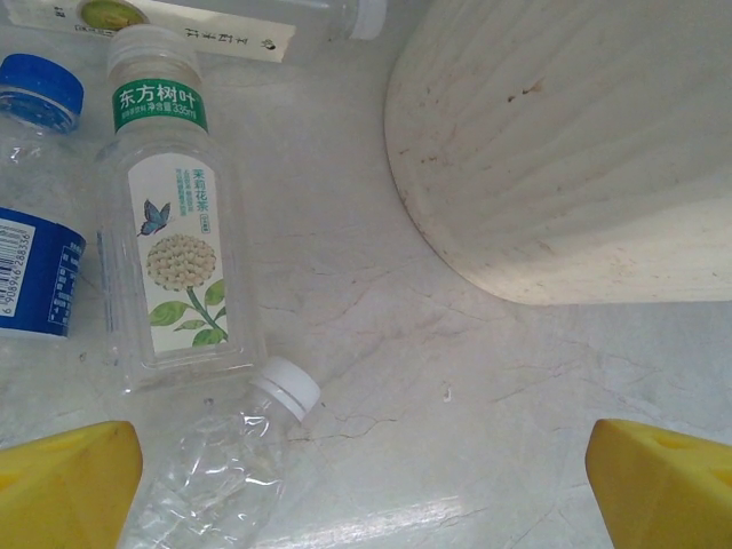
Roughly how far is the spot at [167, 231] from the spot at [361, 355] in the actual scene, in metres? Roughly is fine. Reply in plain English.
The straight-line distance between the spot at [167, 231] and the spot at [361, 355] is 0.13 m.
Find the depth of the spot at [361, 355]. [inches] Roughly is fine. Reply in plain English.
Looking through the camera, the spot at [361, 355] is about 10 in away.
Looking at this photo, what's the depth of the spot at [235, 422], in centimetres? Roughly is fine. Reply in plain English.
The estimated depth of the spot at [235, 422] from the camera is 22 cm.
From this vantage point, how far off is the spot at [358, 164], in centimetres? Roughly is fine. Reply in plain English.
Relative to the camera, the spot at [358, 164] sits at a depth of 27 cm.
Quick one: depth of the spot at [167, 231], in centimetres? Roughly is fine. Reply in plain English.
The distance from the camera to the spot at [167, 231] is 17 cm.
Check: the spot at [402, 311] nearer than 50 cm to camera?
yes
